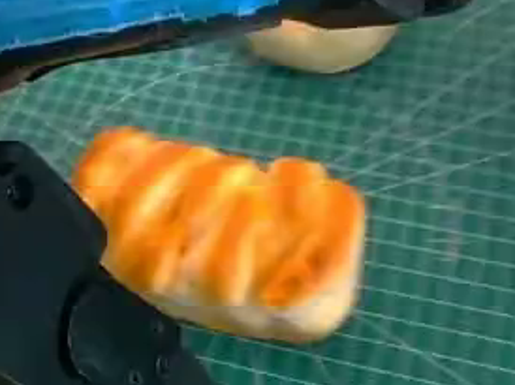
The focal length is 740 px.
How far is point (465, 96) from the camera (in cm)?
31.6
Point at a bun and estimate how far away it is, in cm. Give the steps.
Pixel: (237, 246)
Edge pixels: (199, 323), (229, 157)
Size in the image = √((229 - 199)² + (323 - 157)²) = 169 px
Physical size ≈ 5.6 cm
Depth = focal length · physical size / size in the image = 740 · 5.6 / 169 = 24.5 cm
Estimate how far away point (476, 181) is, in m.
0.291
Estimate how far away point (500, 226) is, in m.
0.279
